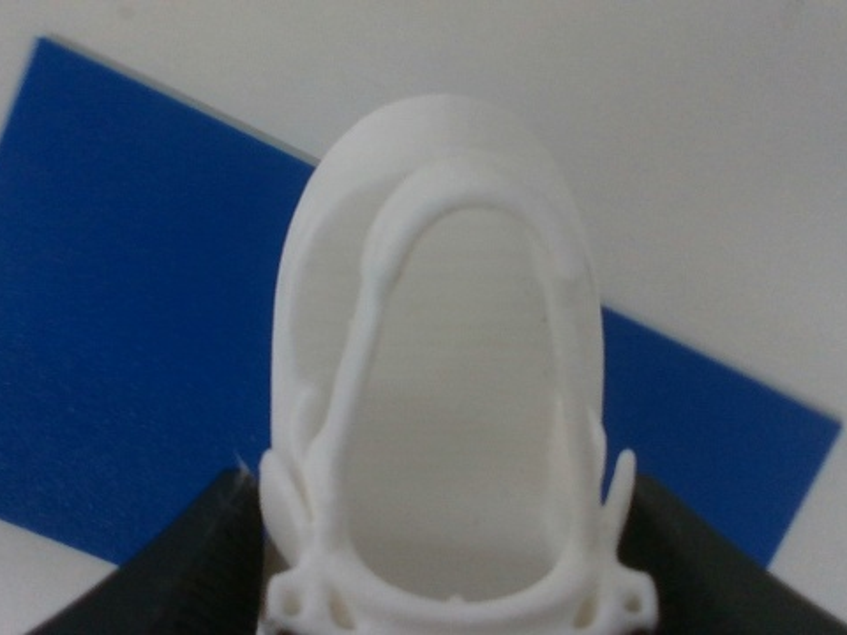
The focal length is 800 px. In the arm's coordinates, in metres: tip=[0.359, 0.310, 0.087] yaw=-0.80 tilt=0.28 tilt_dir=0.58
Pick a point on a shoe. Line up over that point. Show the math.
Shoe: pixel (442, 378)
Spot straight below the gripper: (429, 528)
Gap right in the image ~ 0.003 m
Gap up in the image ~ 0.021 m
Image right, in the arm's axes = (cos(yaw), sin(yaw)) = (cos(-0.80), sin(-0.80)) = (0.697, -0.717)
Image up, in the arm's axes = (-sin(yaw), cos(yaw)) = (0.717, 0.697)
Move = gap right * image right + gap up * image up = 0.003 * (0.697, -0.717) + 0.021 * (0.717, 0.697) = (0.017, 0.012) m
Goal = tip + move = (0.359, 0.310) + (0.017, 0.012) = (0.376, 0.322) m
Distance to move = sqrt(0.017**2 + 0.012**2) = 0.021 m
Lined up before the move (within 0.02 m)? 0.021 >= 0.02, so no
